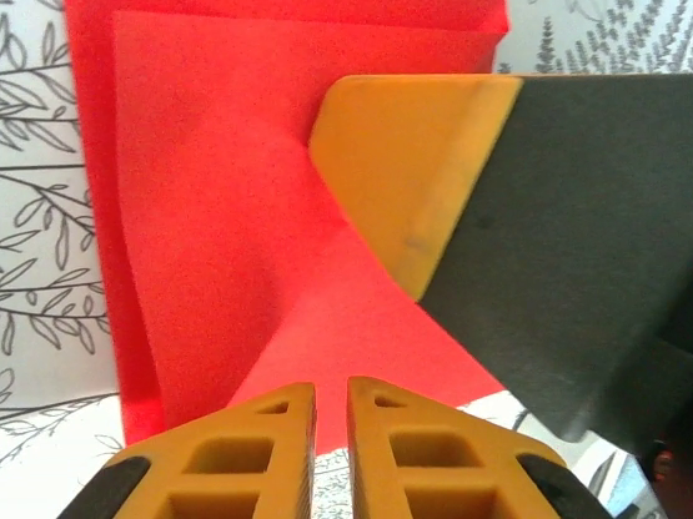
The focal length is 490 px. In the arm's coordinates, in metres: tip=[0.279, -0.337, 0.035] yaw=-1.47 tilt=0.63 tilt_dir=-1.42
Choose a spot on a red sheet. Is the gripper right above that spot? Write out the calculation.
Red sheet: pixel (234, 226)
Going straight down, the gripper lands at: (269, 340)
Gap right in the picture ≈ -0.006 m
Gap up in the picture ≈ 0.031 m
Picture right, in the arm's axes = (cos(yaw), sin(yaw)) = (cos(-1.47), sin(-1.47)) = (0.101, -0.995)
Picture up, in the arm's axes = (-sin(yaw), cos(yaw)) = (0.995, 0.101)
Move = gap right × picture right + gap up × picture up = -0.006 × (0.101, -0.995) + 0.031 × (0.995, 0.101) = (0.030, 0.009) m
New position = tip + move = (0.279, -0.337) + (0.030, 0.009) = (0.309, -0.328) m
Length of the move = √(0.030² + 0.009²) = 0.031 m
Lined up (within 0.02 m)? 0.031 ≥ 0.02, so no
